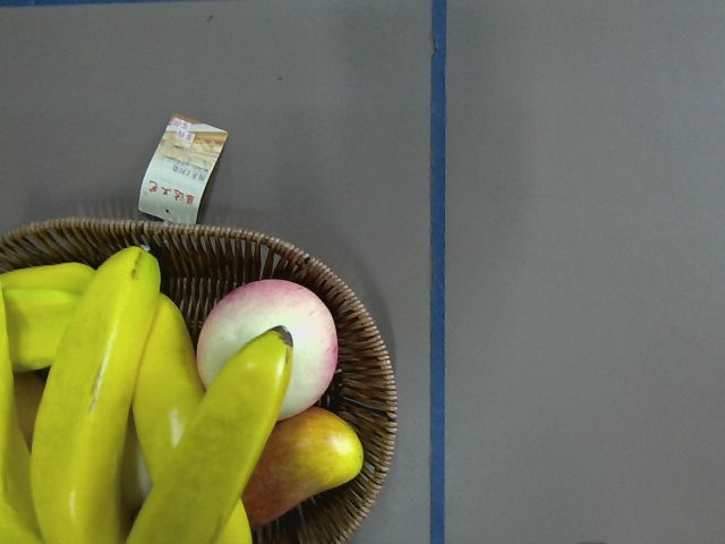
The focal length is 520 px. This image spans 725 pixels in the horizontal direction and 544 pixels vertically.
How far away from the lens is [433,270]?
361 millimetres

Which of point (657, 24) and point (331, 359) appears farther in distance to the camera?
point (657, 24)

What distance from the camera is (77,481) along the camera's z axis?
258 millimetres

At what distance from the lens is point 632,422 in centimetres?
35.6

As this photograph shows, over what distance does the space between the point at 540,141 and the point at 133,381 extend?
0.297 metres

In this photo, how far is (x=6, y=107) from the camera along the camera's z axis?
0.376m

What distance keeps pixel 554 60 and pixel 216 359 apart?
29.1 cm

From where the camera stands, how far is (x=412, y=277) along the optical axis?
362 mm

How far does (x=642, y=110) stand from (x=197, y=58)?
0.307 meters

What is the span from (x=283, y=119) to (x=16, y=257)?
19.7 centimetres

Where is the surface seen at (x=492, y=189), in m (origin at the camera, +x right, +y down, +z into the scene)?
(0.088, -0.055, 0.358)

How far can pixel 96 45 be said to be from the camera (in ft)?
1.218

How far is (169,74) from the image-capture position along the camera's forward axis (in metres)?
0.369

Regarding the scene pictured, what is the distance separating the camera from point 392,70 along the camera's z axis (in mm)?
360

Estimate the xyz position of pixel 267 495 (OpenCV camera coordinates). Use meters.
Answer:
(-0.056, 0.133, 0.309)

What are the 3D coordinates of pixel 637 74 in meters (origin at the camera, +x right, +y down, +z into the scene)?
(0.184, -0.132, 0.351)

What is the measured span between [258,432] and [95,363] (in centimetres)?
10.0

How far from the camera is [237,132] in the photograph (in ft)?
1.203

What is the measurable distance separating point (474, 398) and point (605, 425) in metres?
0.091

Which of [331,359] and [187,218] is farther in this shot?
[187,218]
